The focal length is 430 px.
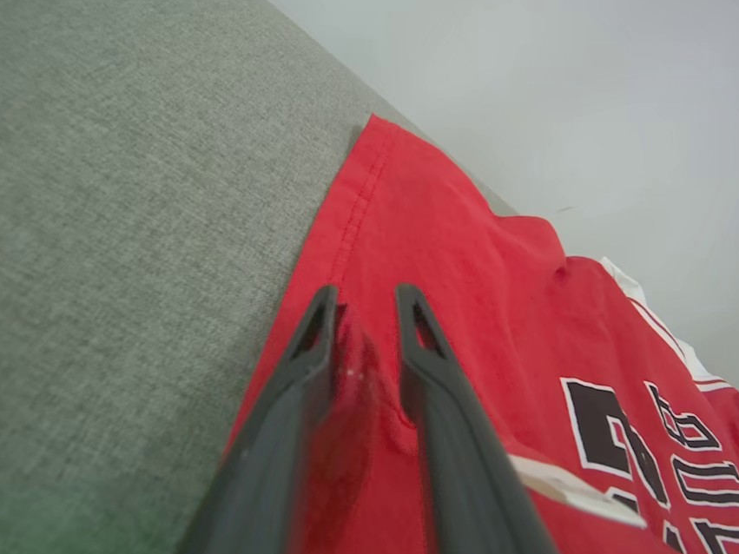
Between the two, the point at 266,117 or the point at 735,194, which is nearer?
the point at 266,117

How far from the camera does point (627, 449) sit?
0.174 m

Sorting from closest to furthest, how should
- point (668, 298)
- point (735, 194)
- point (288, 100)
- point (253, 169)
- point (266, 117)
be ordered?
point (253, 169) < point (266, 117) < point (288, 100) < point (735, 194) < point (668, 298)

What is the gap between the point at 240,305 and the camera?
0.366ft

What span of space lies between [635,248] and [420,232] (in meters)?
0.513

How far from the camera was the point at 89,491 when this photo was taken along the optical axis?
0.236 ft

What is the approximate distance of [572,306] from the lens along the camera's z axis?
9.00 inches

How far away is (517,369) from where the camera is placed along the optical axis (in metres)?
0.155

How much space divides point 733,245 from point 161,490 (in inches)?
27.50

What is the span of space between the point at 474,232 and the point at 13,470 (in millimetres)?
163

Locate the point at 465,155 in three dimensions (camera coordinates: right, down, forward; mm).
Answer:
(112, -142, 504)

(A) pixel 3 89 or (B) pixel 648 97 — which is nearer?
(A) pixel 3 89

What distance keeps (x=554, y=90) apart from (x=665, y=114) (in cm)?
12.7

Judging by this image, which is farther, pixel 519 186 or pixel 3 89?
pixel 519 186

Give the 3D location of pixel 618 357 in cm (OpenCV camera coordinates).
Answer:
(13.3, 4.3, 22.4)

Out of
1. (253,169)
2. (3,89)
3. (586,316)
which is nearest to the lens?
(3,89)

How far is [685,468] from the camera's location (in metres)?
0.216

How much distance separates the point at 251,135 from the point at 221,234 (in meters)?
0.054

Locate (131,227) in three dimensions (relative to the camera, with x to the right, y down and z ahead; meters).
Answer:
(-0.060, -0.012, 0.104)

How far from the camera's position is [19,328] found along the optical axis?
0.078m

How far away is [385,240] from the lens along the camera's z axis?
16.3 centimetres

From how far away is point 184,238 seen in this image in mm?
112
